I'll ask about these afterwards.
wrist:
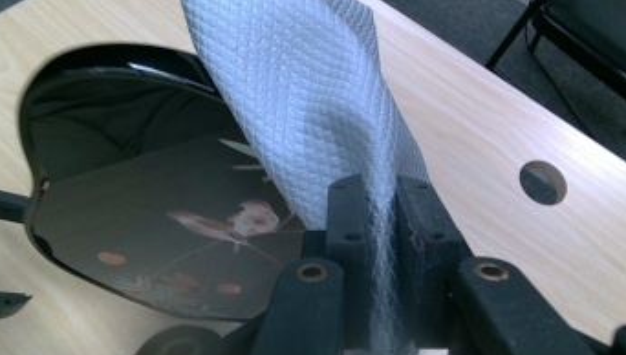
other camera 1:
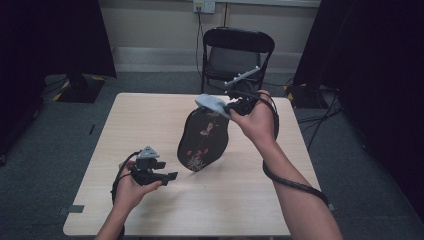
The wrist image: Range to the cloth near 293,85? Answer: 10.7 centimetres
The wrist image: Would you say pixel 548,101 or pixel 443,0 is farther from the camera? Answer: pixel 443,0
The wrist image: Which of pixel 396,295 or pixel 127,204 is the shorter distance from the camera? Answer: pixel 396,295
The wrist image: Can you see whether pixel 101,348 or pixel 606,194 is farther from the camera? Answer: pixel 606,194
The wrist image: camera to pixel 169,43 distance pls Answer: 43.7 centimetres
